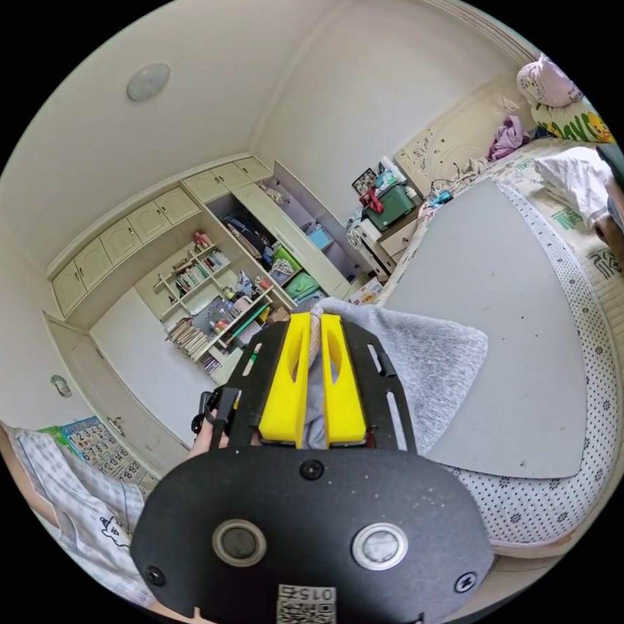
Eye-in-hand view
### The surface at (297, 213): less than 5.8 meters from camera?
Yes.

### The surface at (364, 176): less than 3.3 meters from camera?
Yes.

### The surface at (207, 216): less than 3 meters from camera?
Yes.

### The surface at (226, 307): less than 0.7 meters from camera?
No.

### The surface at (269, 148): less than 1.2 meters from camera?
No.

